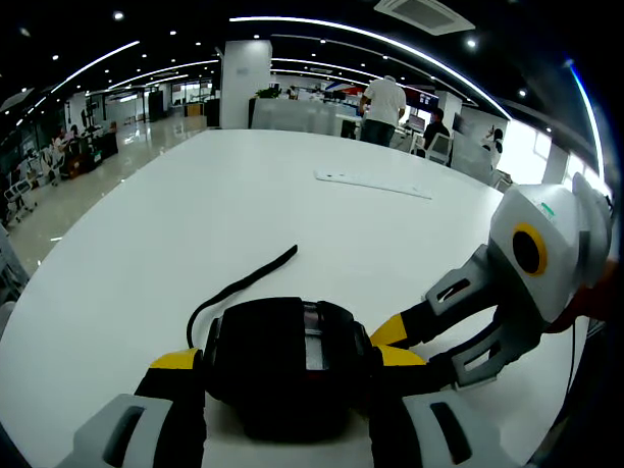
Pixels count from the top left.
When you look at this photo, can you tell me which of the two, point (188, 80) or point (216, 224), is positioned farther away from the camera that took it? Answer: point (188, 80)
Checking: how far is point (166, 326) from my camera right now in centimeters? Answer: 13.9 centimeters
I'm checking: point (351, 189) further than 70 centimeters from the camera? Answer: no
How far away does point (267, 275) sit from the point where this was shot in centimeters? Answer: 20.8 centimeters
Between point (440, 311) and point (409, 252), how much farther out is the latter in centimeters? Answer: 15.5 centimeters
how far is it point (267, 275) to point (351, 189)
Report lengths in centimeters. Answer: 27.7 centimeters
